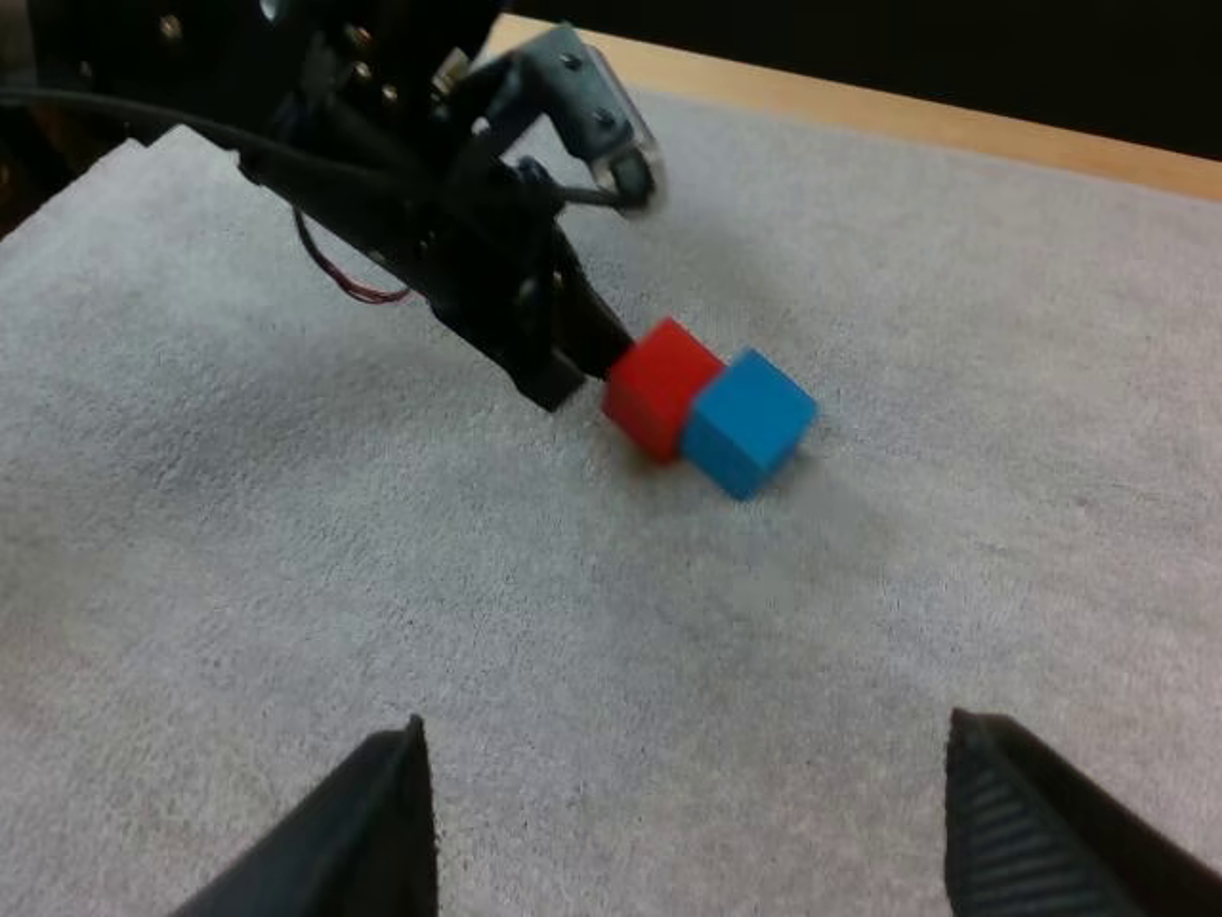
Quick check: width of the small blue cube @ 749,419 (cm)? Maybe 4.3 cm.
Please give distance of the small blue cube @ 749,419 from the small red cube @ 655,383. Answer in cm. ~4.4 cm
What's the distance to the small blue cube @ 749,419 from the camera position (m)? Its depth is about 0.466 m.
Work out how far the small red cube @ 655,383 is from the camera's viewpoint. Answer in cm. Estimated at 48.4 cm.
